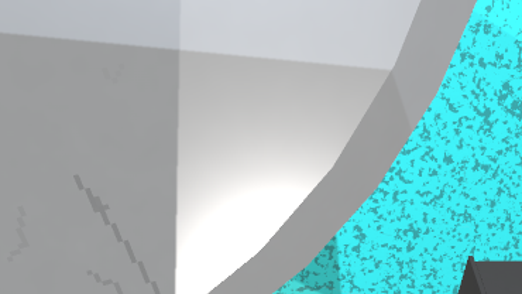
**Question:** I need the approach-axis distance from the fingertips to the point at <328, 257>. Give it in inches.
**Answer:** The point at <328, 257> is 1.1 inches ahead.

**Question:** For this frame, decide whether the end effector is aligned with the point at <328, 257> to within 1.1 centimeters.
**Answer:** No

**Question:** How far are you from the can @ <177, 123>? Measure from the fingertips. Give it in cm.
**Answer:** 9.2 centimeters away.

